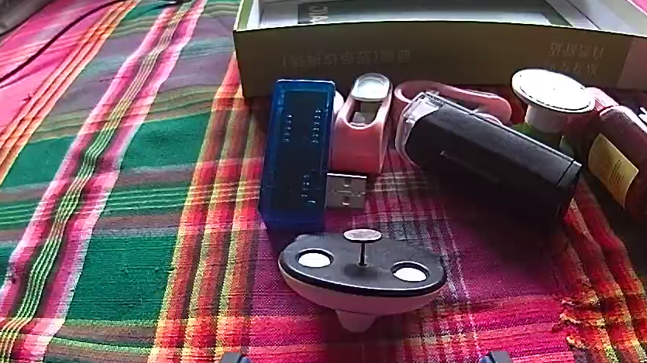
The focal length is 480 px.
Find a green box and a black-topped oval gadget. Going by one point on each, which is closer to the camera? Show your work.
Green box: at (345, 26), depth ≈ 19.8 cm
Black-topped oval gadget: at (366, 275), depth ≈ 12.5 cm
Depths: 12.5 < 19.8
Closer: black-topped oval gadget
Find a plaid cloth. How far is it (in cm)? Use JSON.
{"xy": [61, 257], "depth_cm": 15.7}
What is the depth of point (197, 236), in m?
0.16
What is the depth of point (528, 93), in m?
0.17
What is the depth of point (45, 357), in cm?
12.3
